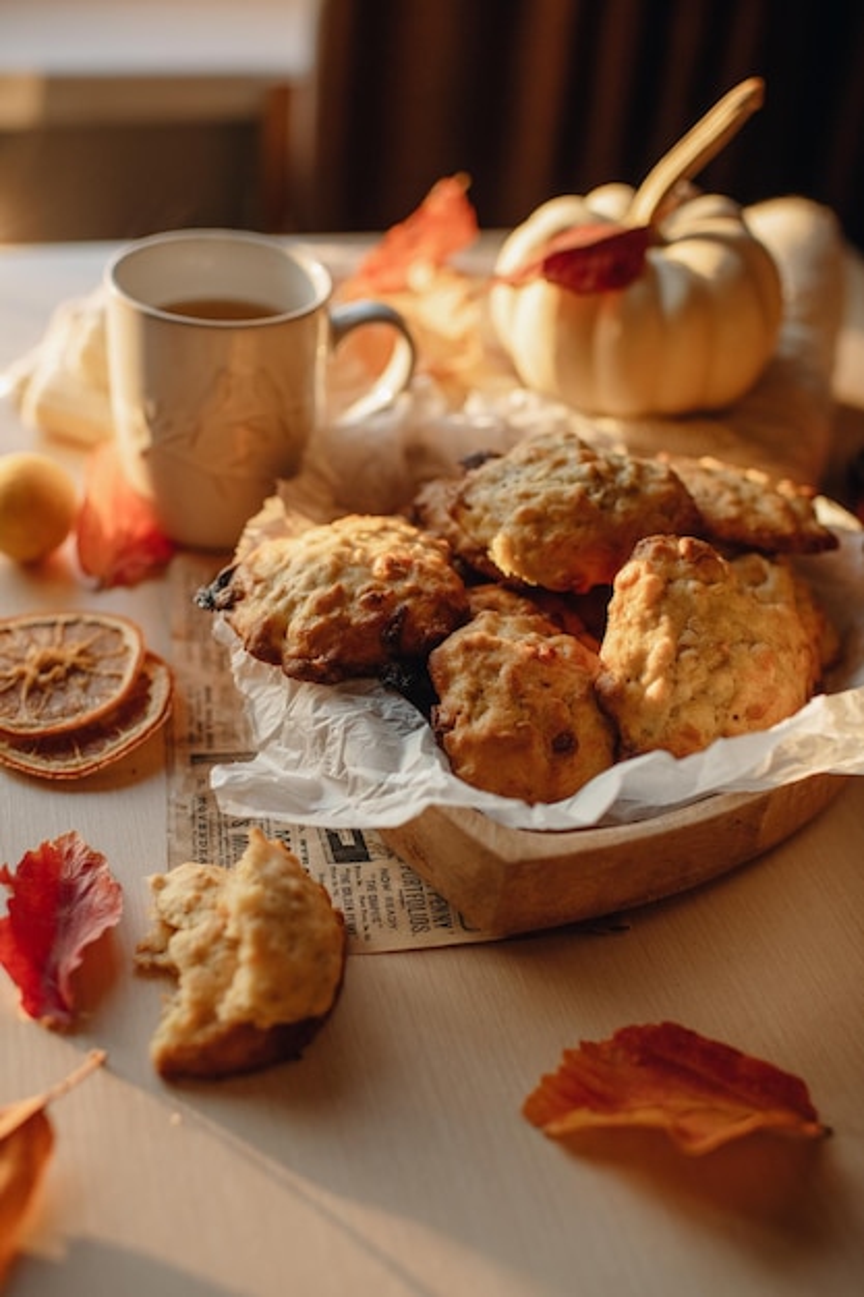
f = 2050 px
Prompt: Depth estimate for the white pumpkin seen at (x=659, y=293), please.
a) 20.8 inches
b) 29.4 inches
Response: b) 29.4 inches

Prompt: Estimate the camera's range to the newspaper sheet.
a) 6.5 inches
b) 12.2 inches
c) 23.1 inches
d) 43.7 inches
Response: c) 23.1 inches

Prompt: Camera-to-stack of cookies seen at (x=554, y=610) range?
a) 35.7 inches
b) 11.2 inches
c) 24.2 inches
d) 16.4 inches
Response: c) 24.2 inches

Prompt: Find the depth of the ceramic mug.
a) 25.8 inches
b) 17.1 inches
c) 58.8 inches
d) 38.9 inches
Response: a) 25.8 inches

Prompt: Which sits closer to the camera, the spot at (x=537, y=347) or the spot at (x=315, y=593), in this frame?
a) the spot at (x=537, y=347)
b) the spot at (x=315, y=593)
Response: b) the spot at (x=315, y=593)

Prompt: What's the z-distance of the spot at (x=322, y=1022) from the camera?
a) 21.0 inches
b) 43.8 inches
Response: a) 21.0 inches

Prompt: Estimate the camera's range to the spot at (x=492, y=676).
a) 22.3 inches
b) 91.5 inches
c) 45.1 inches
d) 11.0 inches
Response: a) 22.3 inches

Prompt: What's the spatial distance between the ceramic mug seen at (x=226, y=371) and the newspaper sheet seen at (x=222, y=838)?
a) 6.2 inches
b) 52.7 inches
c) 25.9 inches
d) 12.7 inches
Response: a) 6.2 inches

